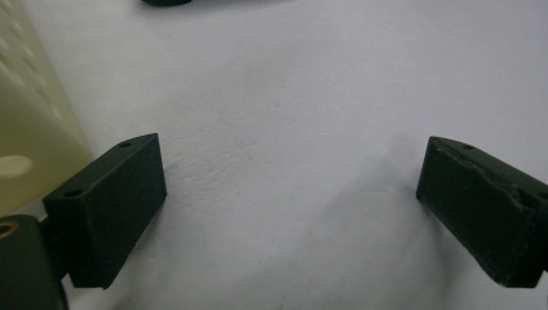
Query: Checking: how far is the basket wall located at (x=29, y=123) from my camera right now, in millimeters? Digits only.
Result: 73
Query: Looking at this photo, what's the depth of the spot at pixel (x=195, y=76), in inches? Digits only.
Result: 4.7
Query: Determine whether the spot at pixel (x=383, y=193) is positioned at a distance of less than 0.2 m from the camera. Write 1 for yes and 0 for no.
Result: 1
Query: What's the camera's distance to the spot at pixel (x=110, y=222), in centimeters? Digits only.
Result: 6.5
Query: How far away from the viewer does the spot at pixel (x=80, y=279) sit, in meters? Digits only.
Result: 0.062
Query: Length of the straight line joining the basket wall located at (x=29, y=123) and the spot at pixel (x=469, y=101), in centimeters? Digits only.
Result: 15.6
